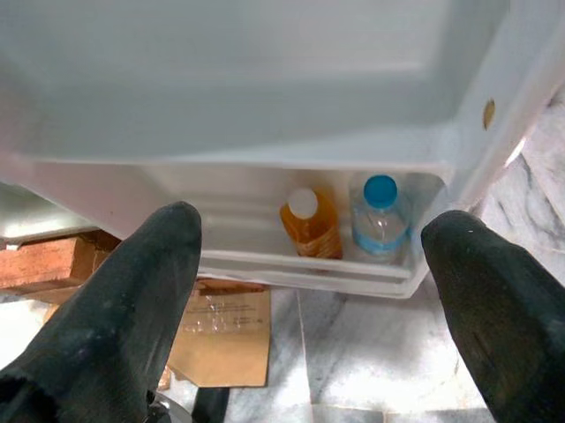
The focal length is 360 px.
Query: Estimate how far from the lens the spot at pixel column 363, row 240 is. (in centimetres) Reply in plain English.
Result: I'd say 41.1cm.
Query: distance from the spot at pixel column 478, row 361 to the spot at pixel column 72, row 271? (in centimetres) Reply in plain English.
Result: The distance is about 81.8cm.
Query: am i right that the spot at pixel column 72, row 271 is further from camera than the spot at pixel column 478, row 361
Return a boolean.
Result: True
Query: Camera distance of the spot at pixel column 281, row 383? (in centimetres) Reply in plain English.
Result: Close to 70.7cm.
Query: distance from the spot at pixel column 363, row 240 to the spot at pixel column 281, row 383? (in centimetres) Reply in plain English.
Result: It comes to 44.2cm.
Query: Tell me the distance from the viewpoint to the spot at pixel column 500, row 389. (in centimetres) Reply in plain English.
Result: About 6.9cm.
Query: Find the depth of the spot at pixel column 443, row 370. (in centimetres) Reply in plain English.
Result: Its depth is about 64.8cm.
